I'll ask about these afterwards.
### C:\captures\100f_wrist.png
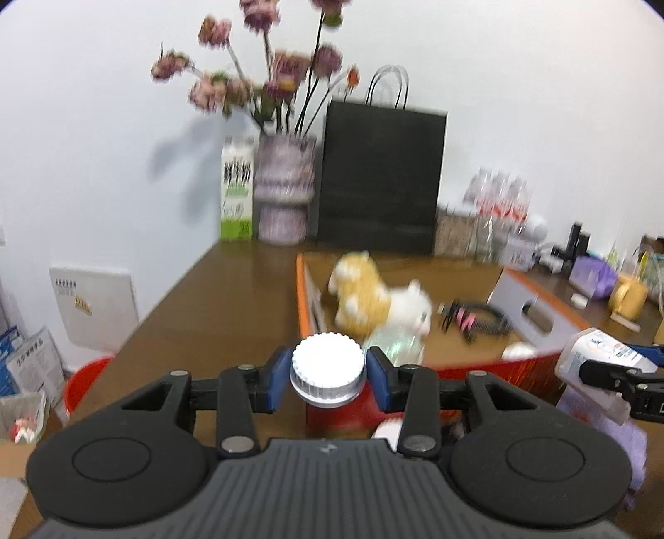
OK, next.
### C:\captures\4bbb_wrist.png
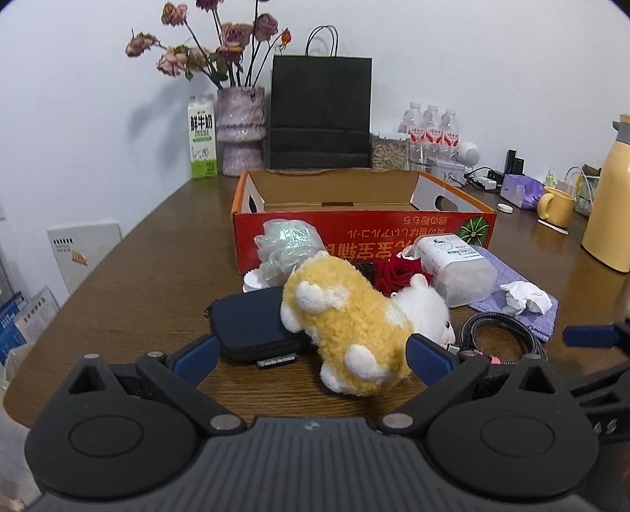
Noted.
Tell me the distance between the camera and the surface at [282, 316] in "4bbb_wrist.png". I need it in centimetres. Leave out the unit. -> 20
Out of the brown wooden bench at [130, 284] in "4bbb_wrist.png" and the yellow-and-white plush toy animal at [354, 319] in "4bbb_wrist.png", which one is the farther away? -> brown wooden bench
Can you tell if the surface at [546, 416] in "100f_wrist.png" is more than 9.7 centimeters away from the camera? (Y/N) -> N
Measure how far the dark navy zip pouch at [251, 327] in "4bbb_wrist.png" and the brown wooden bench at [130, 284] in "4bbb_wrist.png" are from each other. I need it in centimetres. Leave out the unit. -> 19
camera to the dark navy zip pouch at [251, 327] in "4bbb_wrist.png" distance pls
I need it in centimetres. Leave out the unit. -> 21
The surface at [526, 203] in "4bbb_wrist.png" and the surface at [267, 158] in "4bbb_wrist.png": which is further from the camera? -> surface at [267, 158] in "4bbb_wrist.png"
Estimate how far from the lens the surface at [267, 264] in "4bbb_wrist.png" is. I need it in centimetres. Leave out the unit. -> 25
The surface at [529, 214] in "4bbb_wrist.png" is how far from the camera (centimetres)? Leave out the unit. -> 59
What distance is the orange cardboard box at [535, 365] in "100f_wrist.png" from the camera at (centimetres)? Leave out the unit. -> 23
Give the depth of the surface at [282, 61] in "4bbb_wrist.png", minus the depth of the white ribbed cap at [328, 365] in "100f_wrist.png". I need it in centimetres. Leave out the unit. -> 47
